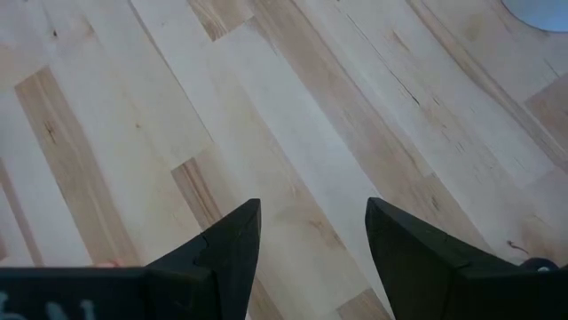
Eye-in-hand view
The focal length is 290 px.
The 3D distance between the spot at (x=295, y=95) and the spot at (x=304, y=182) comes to 72 millimeters.
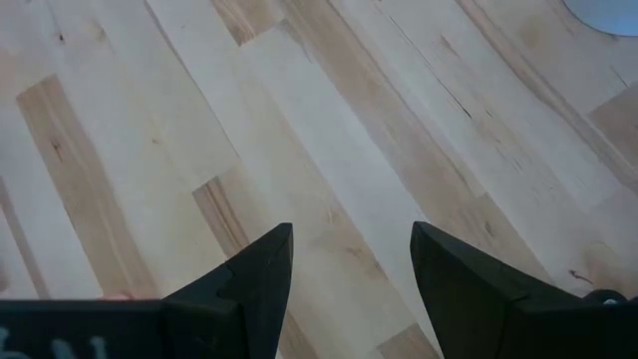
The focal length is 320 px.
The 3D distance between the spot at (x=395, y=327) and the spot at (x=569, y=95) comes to 199 millimeters.
